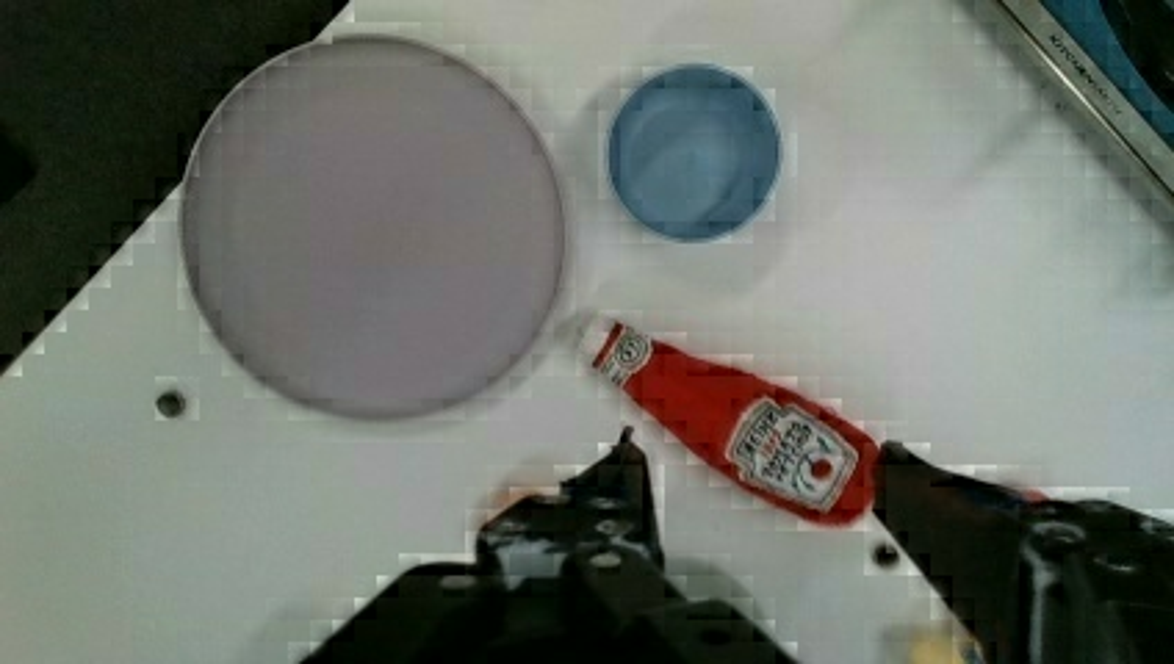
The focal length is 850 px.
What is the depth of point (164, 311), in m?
0.56
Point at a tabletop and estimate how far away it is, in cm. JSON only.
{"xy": [970, 278], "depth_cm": 57.3}
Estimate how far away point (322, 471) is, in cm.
56.2
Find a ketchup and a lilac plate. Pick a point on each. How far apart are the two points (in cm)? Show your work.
Ketchup: at (735, 419), depth ≈ 52.9 cm
Lilac plate: at (369, 219), depth ≈ 54.9 cm
Difference across the image ≈ 26.3 cm
Depth difference = 54.9 - 52.9 = 2.0 cm
Distance = √(difference across the image² + depth difference²) = √(26.3² + 2.0²) = 26.4 cm
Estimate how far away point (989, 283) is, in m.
0.57
